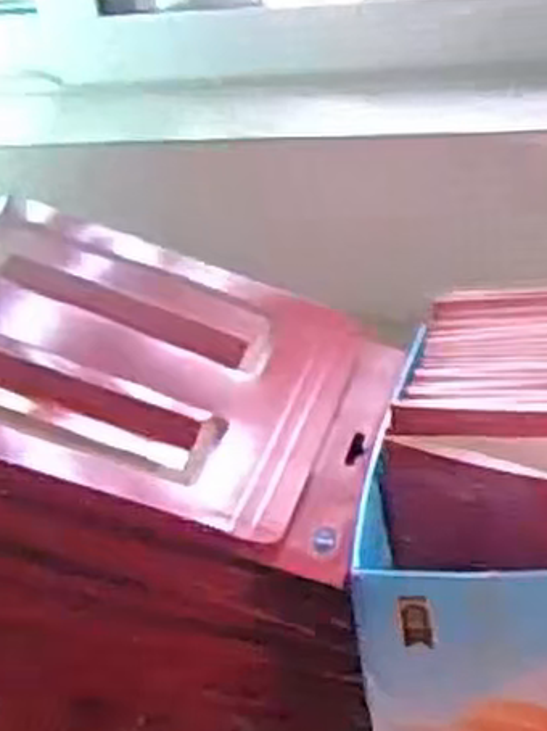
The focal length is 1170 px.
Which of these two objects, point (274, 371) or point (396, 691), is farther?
point (274, 371)

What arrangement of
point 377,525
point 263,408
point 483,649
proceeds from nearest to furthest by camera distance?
1. point 483,649
2. point 377,525
3. point 263,408

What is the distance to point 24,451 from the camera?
48.6cm

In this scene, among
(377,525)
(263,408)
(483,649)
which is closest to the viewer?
(483,649)

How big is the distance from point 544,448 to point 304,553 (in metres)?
0.109

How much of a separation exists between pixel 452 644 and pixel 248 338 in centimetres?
20.6

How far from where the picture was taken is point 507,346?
57.6 centimetres

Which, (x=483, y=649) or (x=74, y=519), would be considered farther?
(x=74, y=519)

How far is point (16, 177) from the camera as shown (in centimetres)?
76.3

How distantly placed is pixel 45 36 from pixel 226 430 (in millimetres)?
454

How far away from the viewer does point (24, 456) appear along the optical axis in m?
0.484

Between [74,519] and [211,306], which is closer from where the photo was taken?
[74,519]

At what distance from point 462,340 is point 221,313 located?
12.4 cm

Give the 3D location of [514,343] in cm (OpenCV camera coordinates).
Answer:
(11.9, -1.1, 57.5)

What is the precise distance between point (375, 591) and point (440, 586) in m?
0.025

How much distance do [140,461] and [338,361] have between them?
14.4 centimetres

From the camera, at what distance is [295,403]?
56.5cm

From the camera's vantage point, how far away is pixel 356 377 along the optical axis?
1.946 ft

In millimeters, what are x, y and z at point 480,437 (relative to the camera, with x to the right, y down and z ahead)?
(86, 30, 482)

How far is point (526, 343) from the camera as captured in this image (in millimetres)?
574

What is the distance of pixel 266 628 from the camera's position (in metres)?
0.536

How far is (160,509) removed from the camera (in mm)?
469

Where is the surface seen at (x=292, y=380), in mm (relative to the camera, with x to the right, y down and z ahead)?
(9, 8, 579)
